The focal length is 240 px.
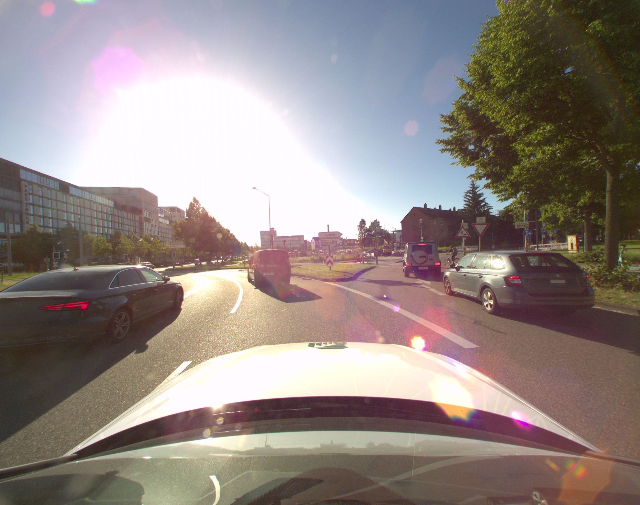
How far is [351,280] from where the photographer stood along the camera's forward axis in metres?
12.2

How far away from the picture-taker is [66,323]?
340 cm

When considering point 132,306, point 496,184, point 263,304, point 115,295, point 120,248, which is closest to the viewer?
point 115,295

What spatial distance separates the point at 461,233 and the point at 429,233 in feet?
176

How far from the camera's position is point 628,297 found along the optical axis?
5.85 metres

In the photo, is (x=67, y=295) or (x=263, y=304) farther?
(x=263, y=304)

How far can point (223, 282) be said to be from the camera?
532 inches

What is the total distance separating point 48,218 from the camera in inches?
2840

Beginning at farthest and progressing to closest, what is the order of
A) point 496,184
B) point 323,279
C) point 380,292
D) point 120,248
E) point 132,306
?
point 120,248 → point 323,279 → point 496,184 → point 380,292 → point 132,306

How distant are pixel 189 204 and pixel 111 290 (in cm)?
5511

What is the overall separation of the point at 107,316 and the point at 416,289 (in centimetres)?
863

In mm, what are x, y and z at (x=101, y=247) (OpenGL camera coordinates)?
(-52930, 908, -56790)

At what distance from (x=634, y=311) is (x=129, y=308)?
34.5 feet

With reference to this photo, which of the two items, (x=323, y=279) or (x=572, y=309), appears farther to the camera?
(x=323, y=279)

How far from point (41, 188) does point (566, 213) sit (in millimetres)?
114907

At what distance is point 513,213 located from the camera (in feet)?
36.7

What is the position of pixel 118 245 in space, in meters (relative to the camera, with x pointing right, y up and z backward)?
(-57.34, 1.51, -66.63)

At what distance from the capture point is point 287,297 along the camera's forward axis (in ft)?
26.6

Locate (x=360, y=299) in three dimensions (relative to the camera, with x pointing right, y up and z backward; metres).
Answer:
(1.11, -1.48, -7.41)

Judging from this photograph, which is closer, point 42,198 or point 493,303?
point 493,303

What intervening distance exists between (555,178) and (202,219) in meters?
53.7

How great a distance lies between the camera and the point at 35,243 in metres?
53.4

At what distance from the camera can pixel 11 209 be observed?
204 feet
